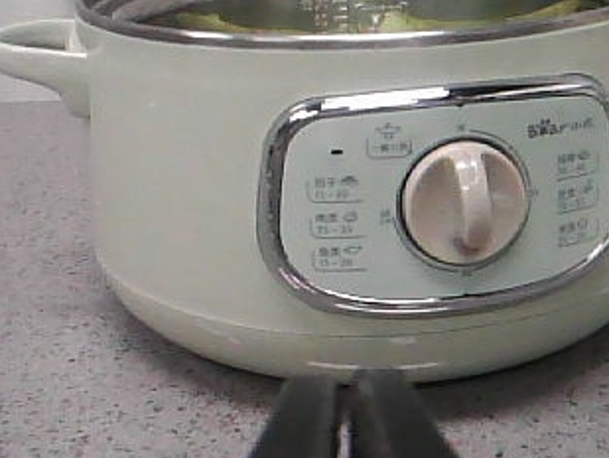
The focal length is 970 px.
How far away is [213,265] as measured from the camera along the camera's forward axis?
1.069ft

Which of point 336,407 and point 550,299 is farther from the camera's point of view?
point 550,299

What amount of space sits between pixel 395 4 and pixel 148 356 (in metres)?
0.224

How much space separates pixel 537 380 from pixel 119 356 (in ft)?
0.532

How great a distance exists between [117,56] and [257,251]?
0.083 meters

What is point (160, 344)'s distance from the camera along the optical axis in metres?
0.399

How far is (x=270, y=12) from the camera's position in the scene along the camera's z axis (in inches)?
19.28

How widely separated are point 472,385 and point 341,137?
118mm

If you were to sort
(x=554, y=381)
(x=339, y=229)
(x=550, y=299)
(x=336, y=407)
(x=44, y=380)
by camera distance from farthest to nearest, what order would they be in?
(x=44, y=380), (x=554, y=381), (x=550, y=299), (x=339, y=229), (x=336, y=407)

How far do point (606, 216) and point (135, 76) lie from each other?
0.162 meters

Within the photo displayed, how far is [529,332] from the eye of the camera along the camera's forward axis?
1.074 ft

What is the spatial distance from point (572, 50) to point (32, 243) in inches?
12.19

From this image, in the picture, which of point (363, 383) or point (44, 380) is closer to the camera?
point (363, 383)

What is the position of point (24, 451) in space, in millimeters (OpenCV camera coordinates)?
(-95, 75, 338)

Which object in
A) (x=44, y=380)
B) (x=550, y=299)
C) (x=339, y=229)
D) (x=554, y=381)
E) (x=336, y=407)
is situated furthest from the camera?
(x=44, y=380)

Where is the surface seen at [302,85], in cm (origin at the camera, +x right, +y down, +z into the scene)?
(-0.1, -4.3, 29.5)

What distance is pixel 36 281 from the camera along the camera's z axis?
1.526 feet

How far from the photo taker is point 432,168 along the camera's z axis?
0.291 meters

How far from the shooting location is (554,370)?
36.4 centimetres

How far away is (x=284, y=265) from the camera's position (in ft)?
1.015

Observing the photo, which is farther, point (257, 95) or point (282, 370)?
point (282, 370)

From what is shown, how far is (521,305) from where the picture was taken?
0.320 meters

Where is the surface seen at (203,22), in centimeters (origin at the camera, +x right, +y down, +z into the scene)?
(-4.8, -9.8, 46.5)
